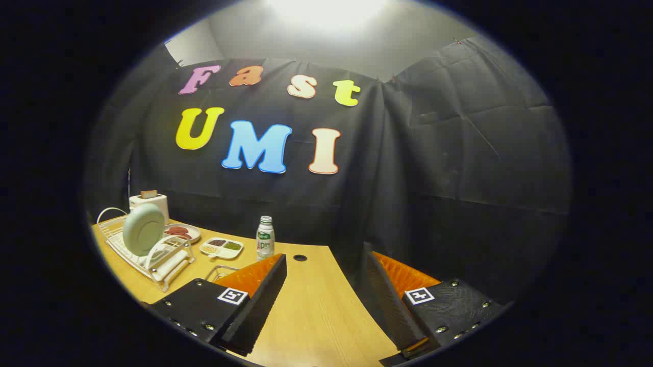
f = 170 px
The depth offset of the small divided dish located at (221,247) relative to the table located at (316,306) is 19 centimeters.
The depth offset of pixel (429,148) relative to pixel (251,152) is -17 centimeters.
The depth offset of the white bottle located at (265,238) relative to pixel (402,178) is -31 centimeters.
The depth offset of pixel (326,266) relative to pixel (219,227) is -21 centimeters.
